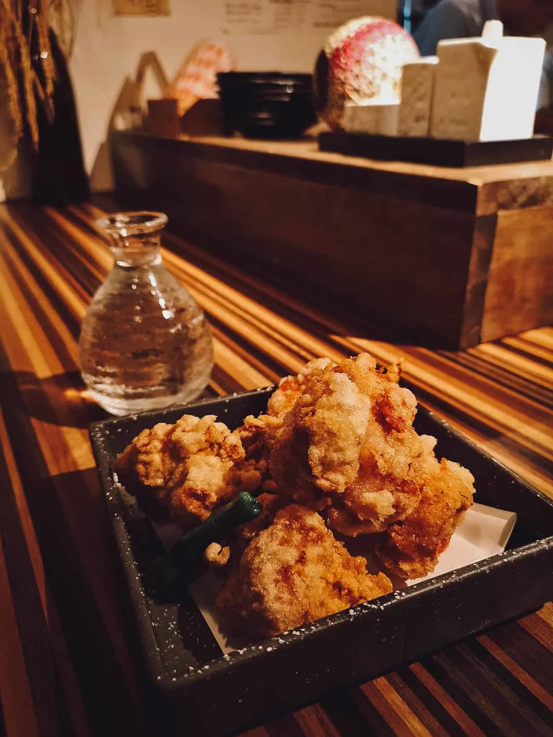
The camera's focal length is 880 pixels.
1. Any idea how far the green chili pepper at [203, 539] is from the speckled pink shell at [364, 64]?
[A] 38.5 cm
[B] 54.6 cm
[B] 54.6 cm
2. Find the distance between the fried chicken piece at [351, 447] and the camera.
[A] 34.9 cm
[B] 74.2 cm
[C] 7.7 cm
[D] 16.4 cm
[A] 34.9 cm
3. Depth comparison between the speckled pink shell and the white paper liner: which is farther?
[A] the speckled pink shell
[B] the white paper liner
[A] the speckled pink shell
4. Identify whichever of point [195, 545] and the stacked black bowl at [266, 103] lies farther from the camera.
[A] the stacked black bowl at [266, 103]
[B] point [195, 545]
[A] the stacked black bowl at [266, 103]
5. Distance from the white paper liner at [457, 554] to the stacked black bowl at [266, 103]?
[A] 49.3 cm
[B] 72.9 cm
[B] 72.9 cm
